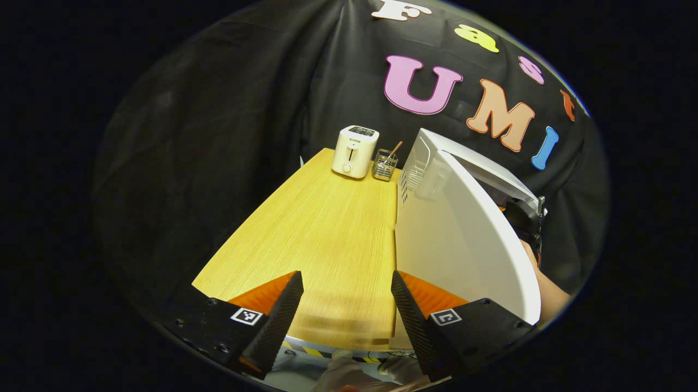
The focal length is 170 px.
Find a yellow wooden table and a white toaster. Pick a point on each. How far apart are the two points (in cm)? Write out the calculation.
Yellow wooden table: at (327, 234), depth ≈ 36.4 cm
White toaster: at (355, 151), depth ≈ 52.6 cm
Gap in the image plane ≈ 26.3 cm
Depth gap = 52.6 − 36.4 = 16.2 cm
Total distance = √(gap in the image plane² + depth gap²) = √(26.3² + 16.2²) = 30.9 cm
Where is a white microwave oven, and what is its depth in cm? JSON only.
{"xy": [458, 239], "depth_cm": 16.7}
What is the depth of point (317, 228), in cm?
37.1
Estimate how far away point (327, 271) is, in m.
0.29
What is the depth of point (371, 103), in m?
0.65
